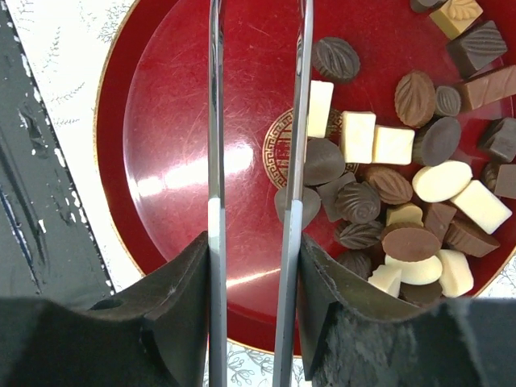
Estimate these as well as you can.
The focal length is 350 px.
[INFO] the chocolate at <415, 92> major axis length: 35 millimeters
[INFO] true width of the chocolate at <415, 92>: 24 millimeters
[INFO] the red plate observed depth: 251 millimeters
